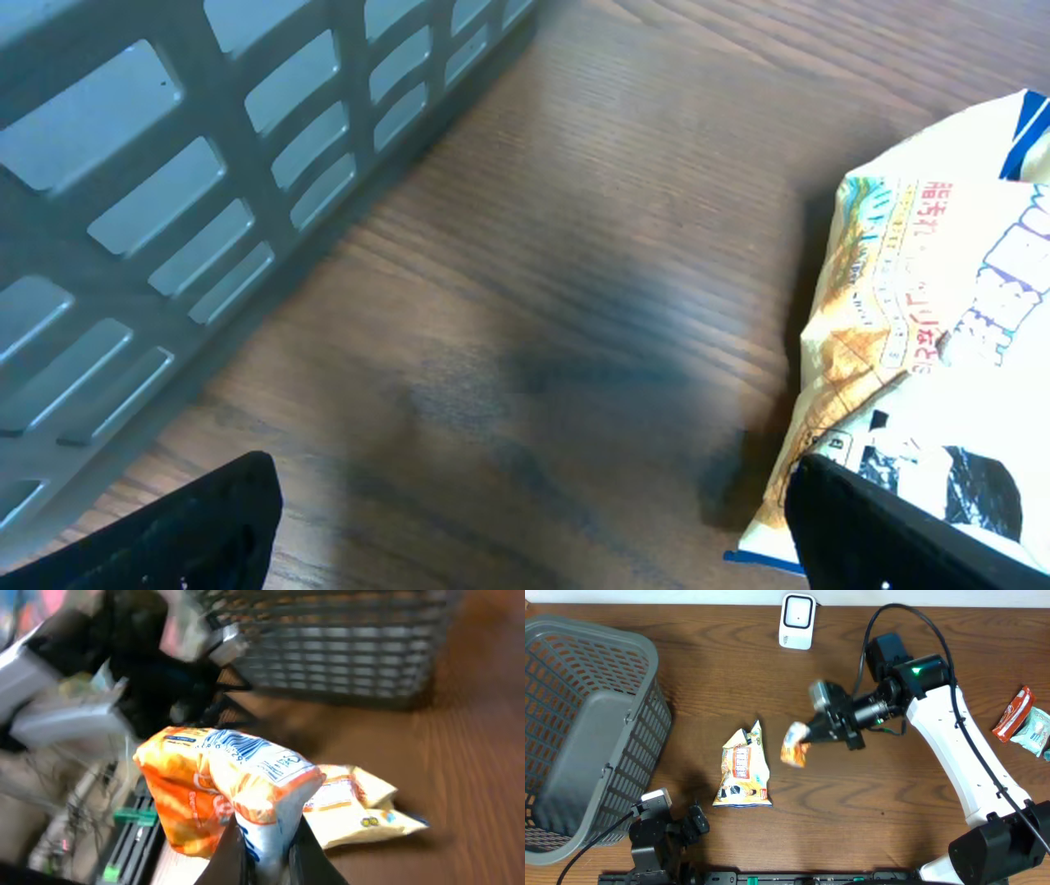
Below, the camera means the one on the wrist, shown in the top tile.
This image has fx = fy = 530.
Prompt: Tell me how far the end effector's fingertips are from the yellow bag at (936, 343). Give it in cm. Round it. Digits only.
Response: 14

